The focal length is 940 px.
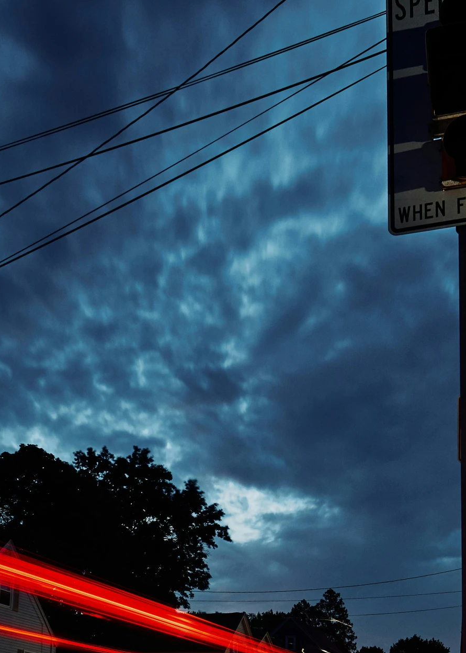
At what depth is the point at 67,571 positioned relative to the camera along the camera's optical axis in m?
57.3

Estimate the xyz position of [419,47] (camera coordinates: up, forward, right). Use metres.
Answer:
(1.95, 6.85, 1.31)

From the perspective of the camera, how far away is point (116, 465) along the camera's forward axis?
69.8m

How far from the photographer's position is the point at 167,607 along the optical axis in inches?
2391

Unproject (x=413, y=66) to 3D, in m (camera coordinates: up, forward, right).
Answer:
(1.81, 6.79, 1.26)

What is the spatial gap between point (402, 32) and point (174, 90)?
8.57 metres

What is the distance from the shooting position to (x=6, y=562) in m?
37.7

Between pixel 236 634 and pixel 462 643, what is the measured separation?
52.1 m

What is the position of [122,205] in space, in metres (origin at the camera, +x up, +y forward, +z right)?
(1.96, 15.70, -1.81)

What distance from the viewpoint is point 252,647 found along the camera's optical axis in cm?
5862

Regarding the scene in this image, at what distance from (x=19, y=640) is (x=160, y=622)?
20116mm

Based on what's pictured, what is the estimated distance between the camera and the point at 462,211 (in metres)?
6.36

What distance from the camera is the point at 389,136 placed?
6.72m

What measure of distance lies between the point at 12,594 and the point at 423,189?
35123 mm

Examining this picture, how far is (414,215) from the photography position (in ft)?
21.3

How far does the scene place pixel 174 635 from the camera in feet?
178
